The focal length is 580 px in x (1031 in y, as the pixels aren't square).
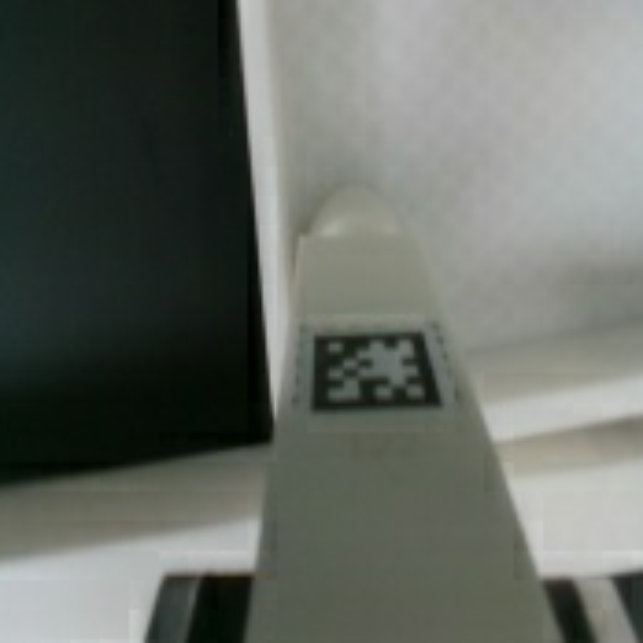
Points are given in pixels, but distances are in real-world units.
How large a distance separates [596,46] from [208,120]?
116 millimetres

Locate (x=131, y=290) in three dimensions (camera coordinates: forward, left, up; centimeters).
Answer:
(18.5, 6.0, 0.6)

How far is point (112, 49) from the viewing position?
0.571 ft

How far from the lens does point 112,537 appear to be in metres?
0.166

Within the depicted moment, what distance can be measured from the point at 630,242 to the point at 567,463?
0.047m

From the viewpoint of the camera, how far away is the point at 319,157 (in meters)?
0.176

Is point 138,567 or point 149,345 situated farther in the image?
point 149,345

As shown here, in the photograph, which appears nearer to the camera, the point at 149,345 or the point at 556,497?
the point at 556,497

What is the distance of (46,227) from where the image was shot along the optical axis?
0.599 ft

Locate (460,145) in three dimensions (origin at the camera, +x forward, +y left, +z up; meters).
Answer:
(0.175, -0.042, 0.030)

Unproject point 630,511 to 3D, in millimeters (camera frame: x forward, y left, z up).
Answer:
(164, -88, -30)

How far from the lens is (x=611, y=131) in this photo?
17.3cm

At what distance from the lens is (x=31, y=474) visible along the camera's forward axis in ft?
0.640

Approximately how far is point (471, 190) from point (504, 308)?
24mm

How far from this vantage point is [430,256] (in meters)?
0.180

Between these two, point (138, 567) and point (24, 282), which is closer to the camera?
point (138, 567)

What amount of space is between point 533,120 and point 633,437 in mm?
59

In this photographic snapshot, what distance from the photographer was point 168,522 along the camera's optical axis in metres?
0.167

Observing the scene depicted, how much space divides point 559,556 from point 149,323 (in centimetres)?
13.0

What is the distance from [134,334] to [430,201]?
0.096 meters

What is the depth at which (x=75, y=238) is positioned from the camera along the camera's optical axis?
7.21 inches
